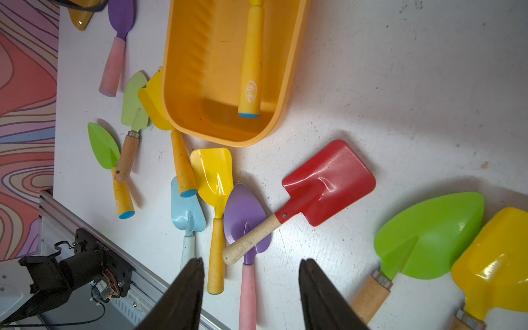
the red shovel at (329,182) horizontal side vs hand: Right.
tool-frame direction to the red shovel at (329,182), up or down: Down.
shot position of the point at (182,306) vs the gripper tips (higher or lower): Lower.
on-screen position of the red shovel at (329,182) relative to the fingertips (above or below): Above.
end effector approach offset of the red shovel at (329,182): 12.7 centimeters.
